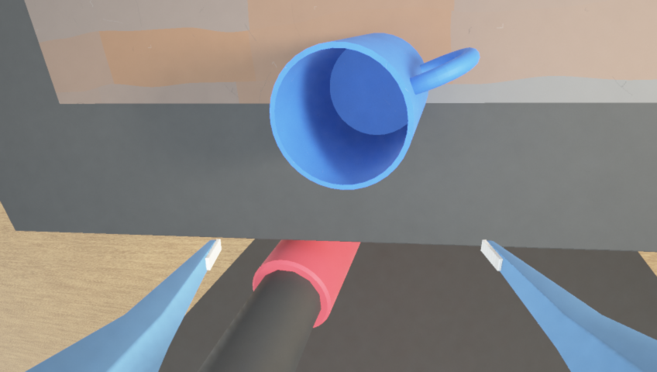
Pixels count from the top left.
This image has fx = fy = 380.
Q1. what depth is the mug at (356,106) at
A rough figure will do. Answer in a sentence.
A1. The distance from the camera to the mug at (356,106) is 31 centimetres.

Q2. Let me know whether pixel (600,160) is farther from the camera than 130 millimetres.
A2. yes

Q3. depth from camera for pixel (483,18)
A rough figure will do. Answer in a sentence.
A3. The distance from the camera to pixel (483,18) is 26 centimetres.

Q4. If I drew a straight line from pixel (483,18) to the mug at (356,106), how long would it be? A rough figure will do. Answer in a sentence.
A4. Going straight from pixel (483,18) to the mug at (356,106) covers 11 centimetres.

